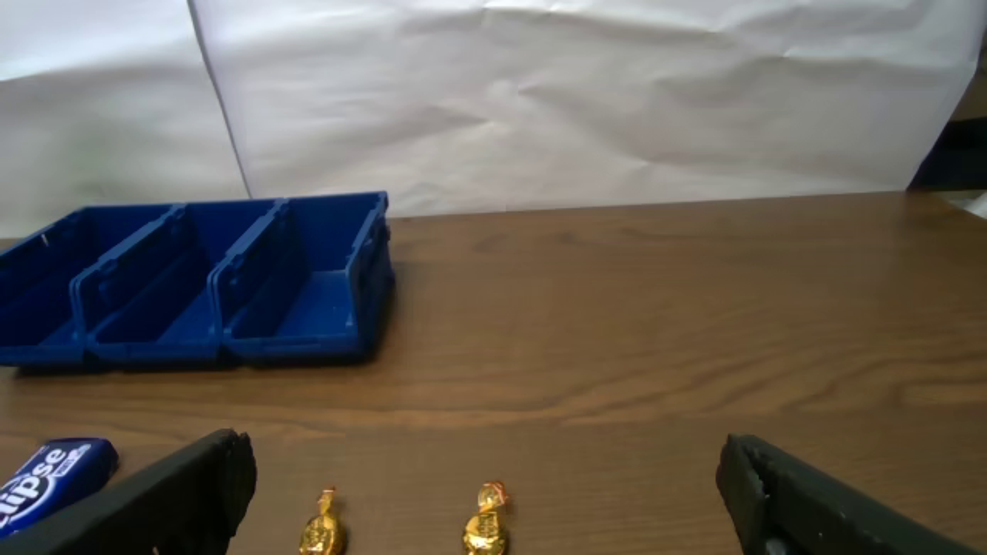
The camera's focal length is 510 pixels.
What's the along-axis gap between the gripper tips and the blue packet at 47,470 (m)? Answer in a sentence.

Ignoring sideways offset, the blue packet at 47,470 is ahead of the fingertips along the approach axis by 0.120 m.

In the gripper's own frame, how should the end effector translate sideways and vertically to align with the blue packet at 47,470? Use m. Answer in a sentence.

Aligning the claw with the blue packet at 47,470 in the gripper's frame takes 0.251 m left and 0.153 m down.

